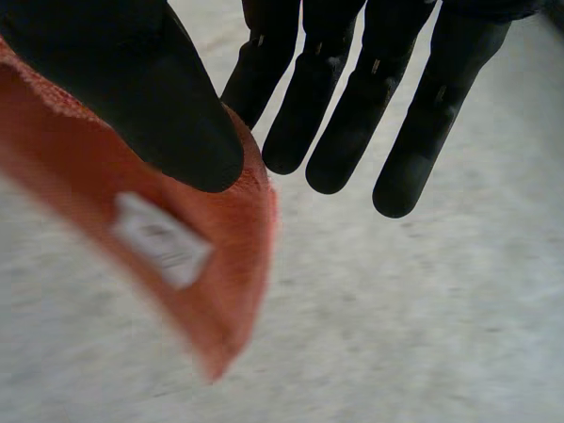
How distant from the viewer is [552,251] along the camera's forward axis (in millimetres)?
813

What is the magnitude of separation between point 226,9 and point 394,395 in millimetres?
732

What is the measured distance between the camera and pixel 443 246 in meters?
0.703

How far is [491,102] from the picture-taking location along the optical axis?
89.3cm

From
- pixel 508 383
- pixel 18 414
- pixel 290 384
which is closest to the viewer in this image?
pixel 18 414

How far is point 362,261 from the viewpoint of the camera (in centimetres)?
62.9

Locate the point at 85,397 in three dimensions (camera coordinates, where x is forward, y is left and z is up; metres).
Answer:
(0.433, 0.230, -0.217)

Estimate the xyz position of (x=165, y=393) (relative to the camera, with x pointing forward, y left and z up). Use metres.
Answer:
(0.464, 0.146, -0.227)

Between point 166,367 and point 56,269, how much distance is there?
0.608 ft

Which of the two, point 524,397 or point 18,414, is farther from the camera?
point 524,397

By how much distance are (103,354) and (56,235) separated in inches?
6.40

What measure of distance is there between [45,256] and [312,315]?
37.2 centimetres

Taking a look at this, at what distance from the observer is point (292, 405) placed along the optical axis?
51.7 cm

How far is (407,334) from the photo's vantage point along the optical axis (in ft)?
2.031

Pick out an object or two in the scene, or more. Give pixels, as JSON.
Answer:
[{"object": "white label", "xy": [160, 241]}]

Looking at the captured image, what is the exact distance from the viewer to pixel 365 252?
63.7 centimetres

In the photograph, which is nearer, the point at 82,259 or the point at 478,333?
the point at 82,259

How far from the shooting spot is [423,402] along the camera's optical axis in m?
0.593
